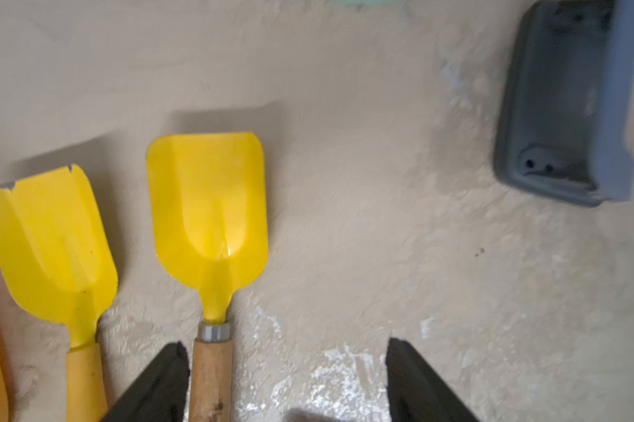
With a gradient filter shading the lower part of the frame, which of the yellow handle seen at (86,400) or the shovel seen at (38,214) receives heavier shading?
the yellow handle
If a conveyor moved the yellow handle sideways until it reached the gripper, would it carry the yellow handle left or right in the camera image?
right
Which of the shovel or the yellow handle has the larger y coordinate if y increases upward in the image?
the shovel
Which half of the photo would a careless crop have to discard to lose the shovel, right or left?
left
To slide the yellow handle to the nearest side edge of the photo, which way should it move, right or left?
left
